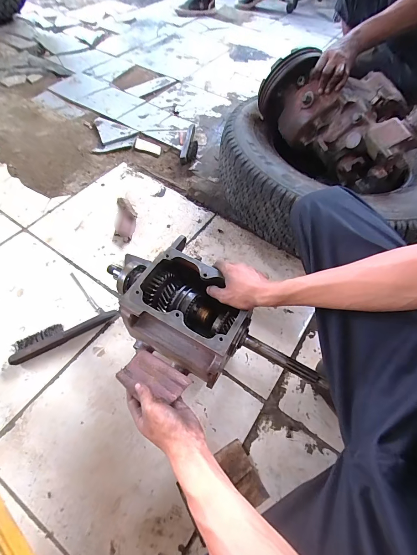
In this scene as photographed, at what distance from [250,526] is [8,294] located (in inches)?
28.20

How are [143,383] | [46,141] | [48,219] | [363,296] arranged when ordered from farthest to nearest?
[46,141], [48,219], [143,383], [363,296]

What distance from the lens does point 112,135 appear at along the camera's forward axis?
3.423ft

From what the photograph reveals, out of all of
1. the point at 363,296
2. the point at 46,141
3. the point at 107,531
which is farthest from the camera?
the point at 46,141

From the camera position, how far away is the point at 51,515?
1.626ft

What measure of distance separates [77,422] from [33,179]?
77.4cm

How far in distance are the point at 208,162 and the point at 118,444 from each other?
888 mm

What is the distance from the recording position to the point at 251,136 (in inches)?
31.95

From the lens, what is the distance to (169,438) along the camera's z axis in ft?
1.18

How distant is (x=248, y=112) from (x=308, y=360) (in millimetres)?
760

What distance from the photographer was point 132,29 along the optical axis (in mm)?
1601

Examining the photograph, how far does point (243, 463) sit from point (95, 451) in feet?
0.95

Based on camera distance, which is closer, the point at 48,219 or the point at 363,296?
the point at 363,296

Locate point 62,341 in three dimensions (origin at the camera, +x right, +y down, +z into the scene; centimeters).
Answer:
(-33.1, 14.6, 64.3)

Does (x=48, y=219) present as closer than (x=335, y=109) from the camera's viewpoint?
No

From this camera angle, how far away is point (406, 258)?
34.4 cm

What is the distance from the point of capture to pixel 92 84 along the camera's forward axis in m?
1.24

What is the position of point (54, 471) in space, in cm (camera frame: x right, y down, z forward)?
(-28.5, 36.1, 52.7)

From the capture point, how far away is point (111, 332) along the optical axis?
67.6cm

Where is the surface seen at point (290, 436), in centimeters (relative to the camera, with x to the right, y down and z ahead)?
(17.0, 33.2, 59.0)

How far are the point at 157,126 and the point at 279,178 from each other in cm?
66.5

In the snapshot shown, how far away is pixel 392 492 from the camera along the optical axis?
0.28 meters

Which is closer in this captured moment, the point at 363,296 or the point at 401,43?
the point at 363,296
